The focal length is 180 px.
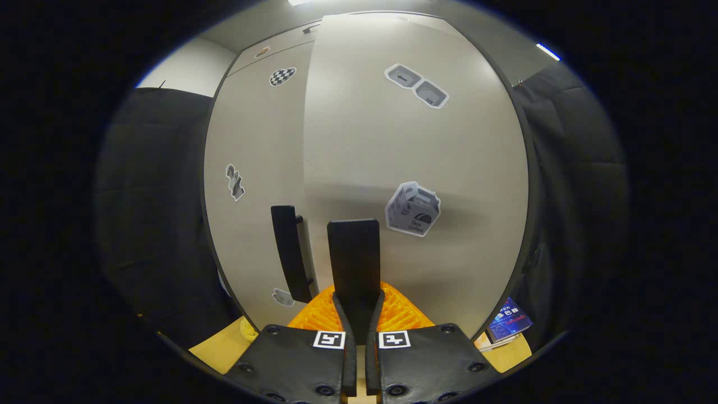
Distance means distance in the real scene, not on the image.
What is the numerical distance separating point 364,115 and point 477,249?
18.3 cm

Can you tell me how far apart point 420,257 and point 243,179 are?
0.801ft

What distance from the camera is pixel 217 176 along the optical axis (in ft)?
0.718

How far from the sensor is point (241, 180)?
0.209 meters

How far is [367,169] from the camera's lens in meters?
0.154

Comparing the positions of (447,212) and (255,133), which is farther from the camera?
(255,133)

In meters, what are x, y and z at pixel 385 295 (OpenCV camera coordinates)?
(0.018, 0.073, 0.115)

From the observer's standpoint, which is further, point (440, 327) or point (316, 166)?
point (316, 166)

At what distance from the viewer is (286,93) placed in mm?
172

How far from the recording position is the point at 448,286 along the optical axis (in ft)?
0.545

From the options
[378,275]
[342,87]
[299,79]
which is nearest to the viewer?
[378,275]

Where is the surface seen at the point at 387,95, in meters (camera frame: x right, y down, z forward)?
(0.024, -0.115, 0.136)

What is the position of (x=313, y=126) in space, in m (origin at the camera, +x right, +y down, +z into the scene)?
(-0.044, -0.086, 0.152)

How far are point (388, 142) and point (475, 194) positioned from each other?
9.7cm

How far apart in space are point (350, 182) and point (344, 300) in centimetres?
11.0

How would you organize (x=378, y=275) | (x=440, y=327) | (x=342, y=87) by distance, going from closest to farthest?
(x=440, y=327) → (x=378, y=275) → (x=342, y=87)

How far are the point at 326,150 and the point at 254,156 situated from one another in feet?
0.383

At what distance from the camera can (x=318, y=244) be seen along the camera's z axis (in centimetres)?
17.3

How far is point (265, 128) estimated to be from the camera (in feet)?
0.615

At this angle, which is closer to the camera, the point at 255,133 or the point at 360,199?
the point at 360,199

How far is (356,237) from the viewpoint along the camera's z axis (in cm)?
11.3

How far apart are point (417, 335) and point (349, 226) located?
82 millimetres

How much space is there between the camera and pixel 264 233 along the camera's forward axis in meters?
0.216
